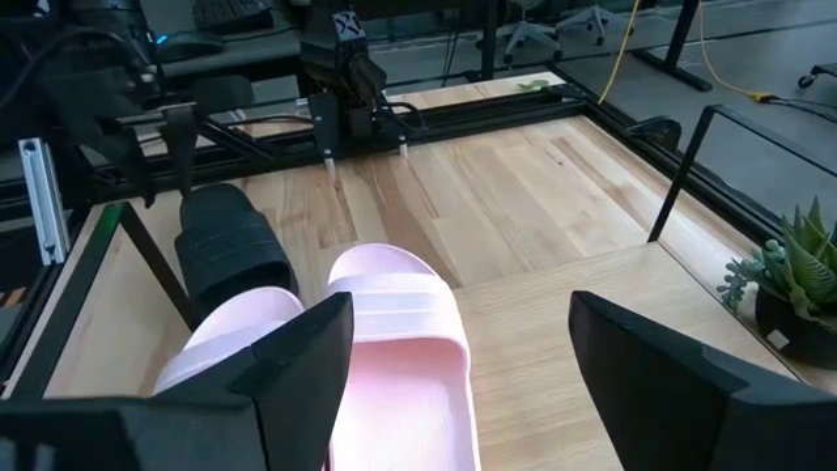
### Which direction along the image's vertical axis must the gripper shift to point at the pink slide at x=406, y=427?
down

### Please say distance from gripper finger tip until the small potted plant at x=791, y=267. (in inches) Digits only.
12.7

### Report the depth value at the pink slide at x=406, y=427. (in inches) Digits only.
9.4

### Gripper needs to go left or right to reach the pink slide at x=406, y=427?
left

